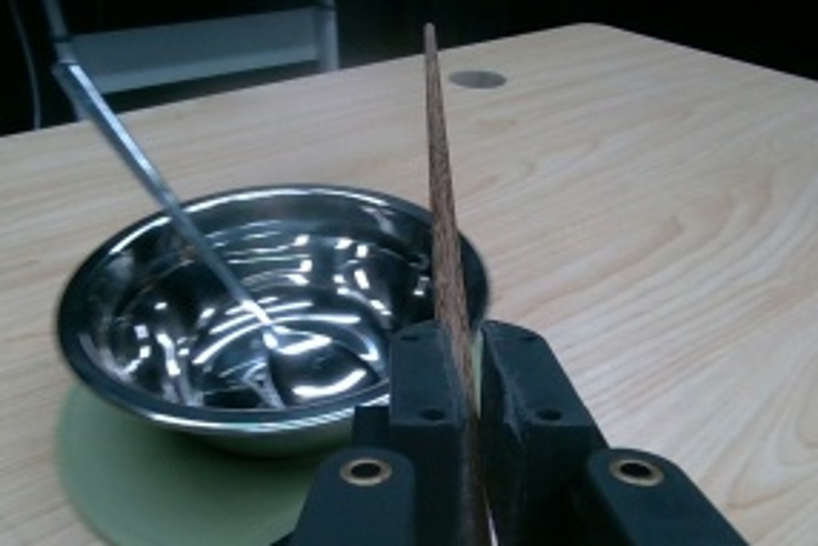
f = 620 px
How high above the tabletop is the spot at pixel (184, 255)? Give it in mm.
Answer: 40
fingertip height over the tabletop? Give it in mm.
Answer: 89
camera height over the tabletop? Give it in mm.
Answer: 168
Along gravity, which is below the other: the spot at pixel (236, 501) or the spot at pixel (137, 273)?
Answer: spot at pixel (236, 501)
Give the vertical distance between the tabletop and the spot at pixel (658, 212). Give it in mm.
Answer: 0
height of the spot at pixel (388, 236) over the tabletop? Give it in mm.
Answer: 44
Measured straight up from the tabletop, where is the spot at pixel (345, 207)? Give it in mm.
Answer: 49
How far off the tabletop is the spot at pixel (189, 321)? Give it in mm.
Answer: 24
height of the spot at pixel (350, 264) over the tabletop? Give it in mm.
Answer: 32
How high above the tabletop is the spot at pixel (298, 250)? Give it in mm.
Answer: 34
